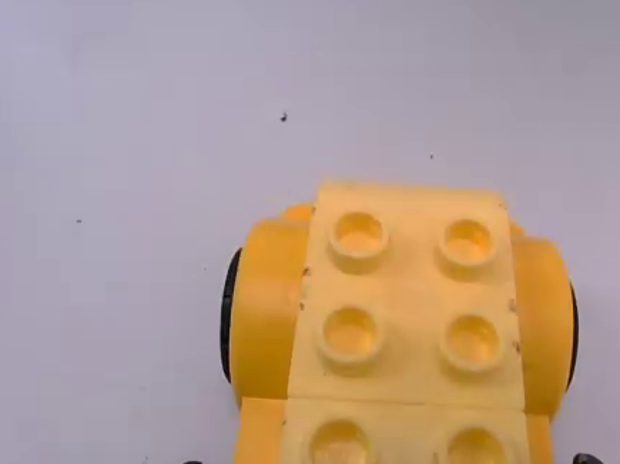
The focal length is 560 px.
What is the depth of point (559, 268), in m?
0.09
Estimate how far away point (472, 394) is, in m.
0.07
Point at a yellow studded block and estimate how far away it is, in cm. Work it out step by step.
Position in the image: (405, 320)
Endpoints: (300, 289), (515, 300)
Span in pixels = sqrt((515 - 300)^2 + (300 - 289)^2) = 215 px
Actual span ≈ 2.8 cm
Depth = focal length * actual span / span in pixels = 560 * 2.8 / 215 = 7.3 cm
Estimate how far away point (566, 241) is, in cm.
13.9
